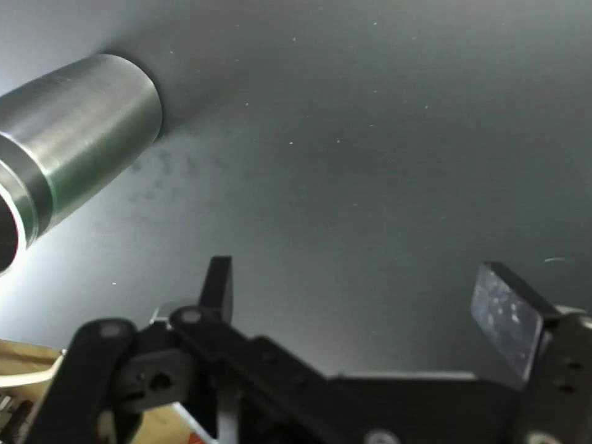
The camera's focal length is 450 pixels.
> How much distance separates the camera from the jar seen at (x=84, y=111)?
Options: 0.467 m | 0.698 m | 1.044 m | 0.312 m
0.312 m
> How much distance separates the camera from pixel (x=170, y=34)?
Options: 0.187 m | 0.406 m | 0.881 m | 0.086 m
0.406 m
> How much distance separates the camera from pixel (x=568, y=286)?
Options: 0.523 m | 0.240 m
0.523 m
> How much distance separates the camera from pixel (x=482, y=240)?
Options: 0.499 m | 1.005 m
0.499 m
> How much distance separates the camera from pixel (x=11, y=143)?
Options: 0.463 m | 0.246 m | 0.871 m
0.246 m
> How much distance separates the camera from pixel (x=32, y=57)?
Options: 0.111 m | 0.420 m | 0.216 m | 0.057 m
0.420 m
